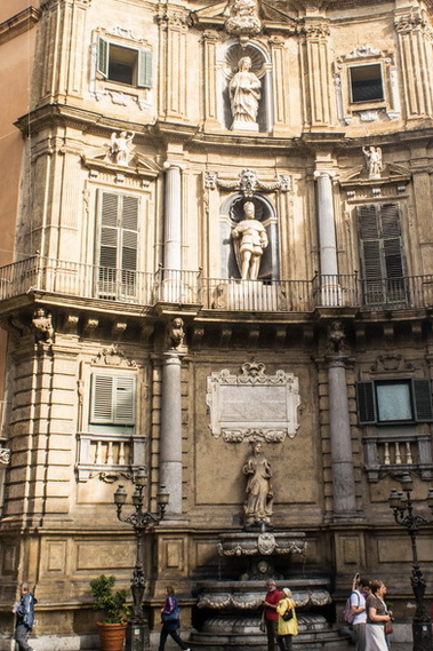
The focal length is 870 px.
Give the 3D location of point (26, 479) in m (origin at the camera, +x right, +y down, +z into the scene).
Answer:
(-4.42, 3.58, 20.72)

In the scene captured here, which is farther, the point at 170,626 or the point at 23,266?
the point at 23,266

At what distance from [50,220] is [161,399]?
215 inches

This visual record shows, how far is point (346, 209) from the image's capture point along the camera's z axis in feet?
81.9

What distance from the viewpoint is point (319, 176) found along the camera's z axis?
24731 mm

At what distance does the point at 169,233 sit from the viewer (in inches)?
930

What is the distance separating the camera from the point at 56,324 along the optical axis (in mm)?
21614

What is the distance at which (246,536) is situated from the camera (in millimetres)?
20748

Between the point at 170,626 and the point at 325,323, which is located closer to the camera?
the point at 170,626

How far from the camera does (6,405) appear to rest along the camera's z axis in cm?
2181

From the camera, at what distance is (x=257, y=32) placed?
1024 inches

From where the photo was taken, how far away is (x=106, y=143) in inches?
947

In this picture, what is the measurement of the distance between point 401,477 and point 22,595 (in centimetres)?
865

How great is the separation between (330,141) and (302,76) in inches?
109

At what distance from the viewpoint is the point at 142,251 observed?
23784 millimetres

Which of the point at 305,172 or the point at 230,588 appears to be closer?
the point at 230,588

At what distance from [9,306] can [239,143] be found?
8.20m

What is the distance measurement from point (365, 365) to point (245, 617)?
739cm

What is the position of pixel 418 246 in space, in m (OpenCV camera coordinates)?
(5.63, -2.19, 24.07)

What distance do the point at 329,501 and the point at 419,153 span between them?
33.2ft

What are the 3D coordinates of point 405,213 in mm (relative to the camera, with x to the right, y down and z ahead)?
(5368, -3187, 24584)
